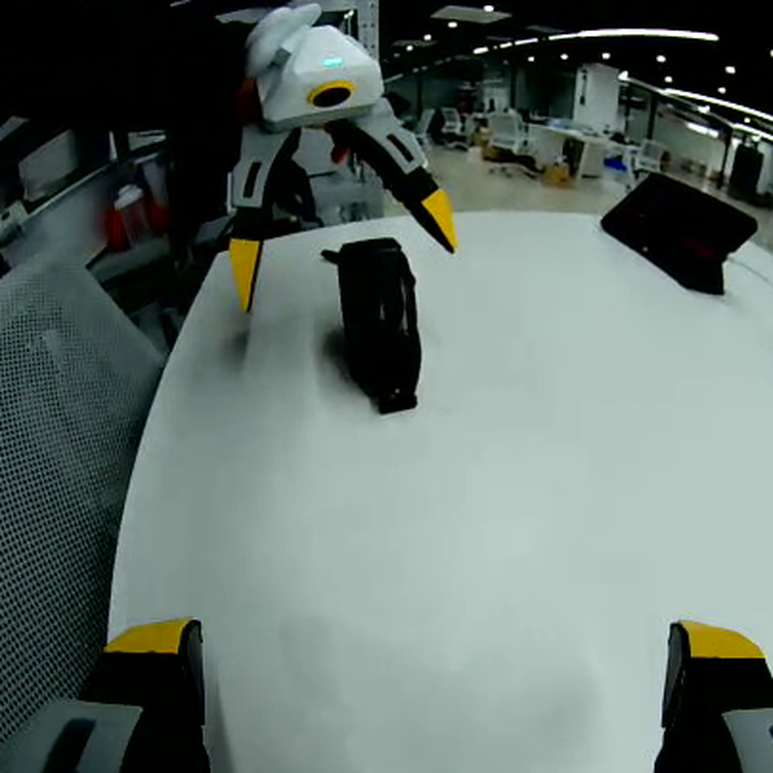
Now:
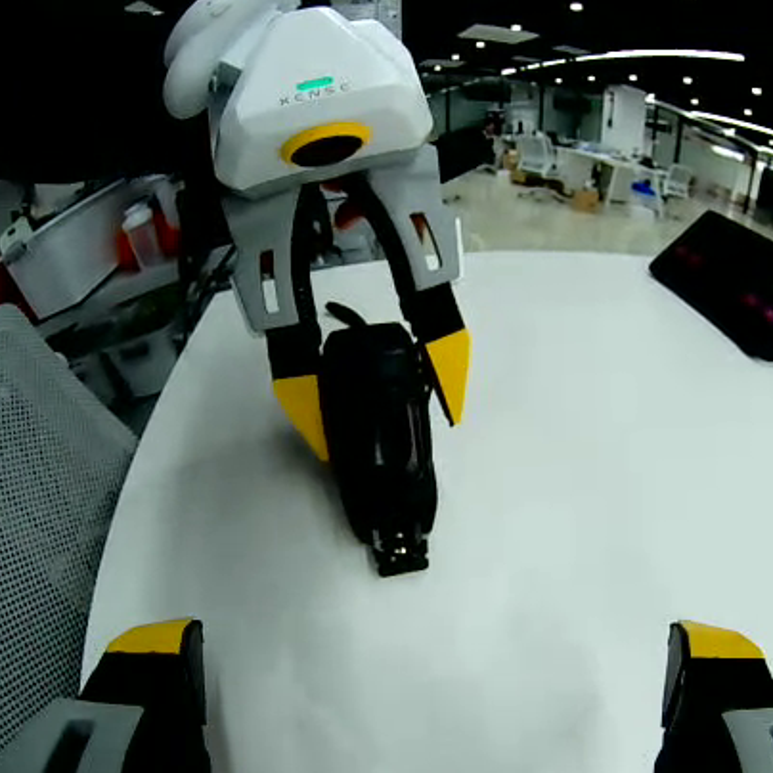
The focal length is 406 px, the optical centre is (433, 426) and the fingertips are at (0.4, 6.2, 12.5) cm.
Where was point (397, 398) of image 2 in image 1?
[394, 279]
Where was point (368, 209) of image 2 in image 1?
[353, 142]
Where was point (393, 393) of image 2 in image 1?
[392, 275]
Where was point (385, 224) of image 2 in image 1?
[369, 145]
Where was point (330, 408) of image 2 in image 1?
[346, 288]
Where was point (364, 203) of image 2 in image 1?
[350, 139]
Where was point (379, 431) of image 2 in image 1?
[382, 298]
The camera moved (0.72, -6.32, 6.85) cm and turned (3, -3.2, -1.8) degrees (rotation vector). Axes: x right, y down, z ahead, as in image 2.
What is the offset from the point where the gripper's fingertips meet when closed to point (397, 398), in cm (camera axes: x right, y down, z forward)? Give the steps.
In image 1: (394, 279)
Lens distortion: too large to triangulate
Depth ~ 15.8 cm
Right of the camera = (x - centre x) * depth / focal length = (397 - 433) * 15.8 / 406 = -1.4 cm
Down from the camera = (y - centre y) * depth / focal length = (398 - 426) * 15.8 / 406 = -1.1 cm
Offset = (right, down, depth) - fingertips = (-1.4, -1.1, 15.8) - (0.4, 6.2, 12.5) = (-1.8, -7.3, 3.3) cm
Is that point where the fingertips would close? no
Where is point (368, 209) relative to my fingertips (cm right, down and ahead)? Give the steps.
In image 1: (353, 142)
Lens distortion: too large to triangulate
Depth ~ 15.8 cm
Right of the camera ~ -2.8 cm
Down from the camera ~ -9.5 cm
Offset = (right, down, depth) - fingertips = (-2.8, -9.5, 15.8) - (0.4, 6.2, 12.5) = (-3.2, -15.7, 3.3) cm
Is that point where the fingertips would close? no
